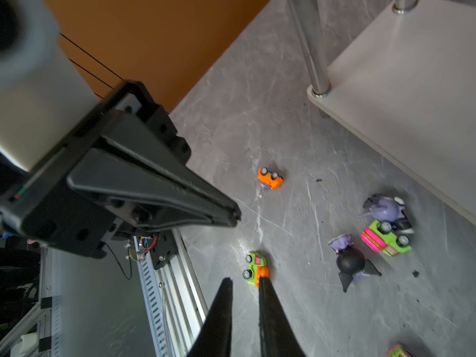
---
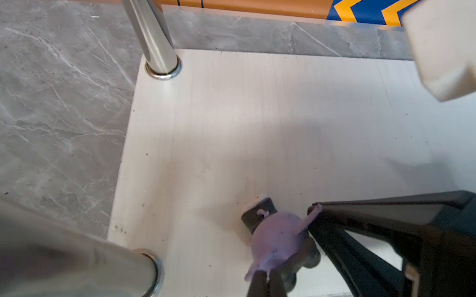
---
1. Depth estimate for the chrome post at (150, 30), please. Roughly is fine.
~7 inches.
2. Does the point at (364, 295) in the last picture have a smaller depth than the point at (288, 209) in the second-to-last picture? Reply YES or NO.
YES.
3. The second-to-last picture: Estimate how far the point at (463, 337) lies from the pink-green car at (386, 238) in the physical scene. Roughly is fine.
~4 inches.
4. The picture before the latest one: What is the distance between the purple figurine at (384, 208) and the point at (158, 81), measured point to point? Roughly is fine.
~24 inches.
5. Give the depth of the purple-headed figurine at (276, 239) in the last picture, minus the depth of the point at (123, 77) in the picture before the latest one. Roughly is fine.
-16 inches.
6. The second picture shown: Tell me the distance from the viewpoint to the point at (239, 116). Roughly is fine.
~8 inches.
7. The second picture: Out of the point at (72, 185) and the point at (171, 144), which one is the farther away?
The point at (72, 185).
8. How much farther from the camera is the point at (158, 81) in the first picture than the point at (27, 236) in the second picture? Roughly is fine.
20 inches.
